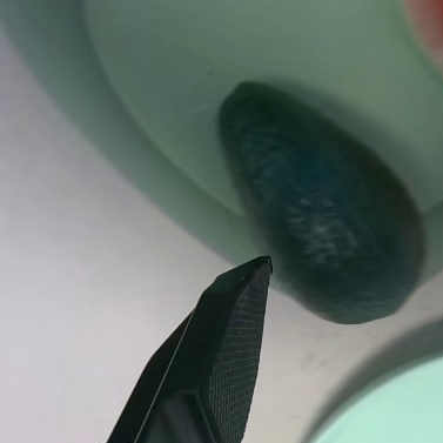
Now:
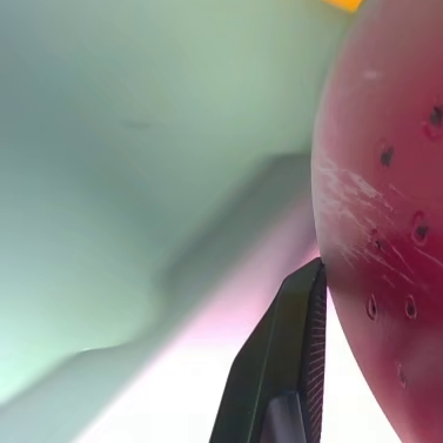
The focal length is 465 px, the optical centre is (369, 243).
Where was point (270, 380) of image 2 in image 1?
on the gripper
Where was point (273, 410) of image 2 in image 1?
on the gripper
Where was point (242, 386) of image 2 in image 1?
on the gripper
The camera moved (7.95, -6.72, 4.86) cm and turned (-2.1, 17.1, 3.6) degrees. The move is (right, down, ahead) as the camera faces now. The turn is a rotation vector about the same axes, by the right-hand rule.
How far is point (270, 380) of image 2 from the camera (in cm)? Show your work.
Same point in image 1: it moves with the camera, so can't triangulate
Depth by eye ≈ 8.3 cm
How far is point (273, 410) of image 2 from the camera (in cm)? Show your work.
Same point in image 1: it moves with the camera, so can't triangulate
Depth by eye ≈ 8.0 cm
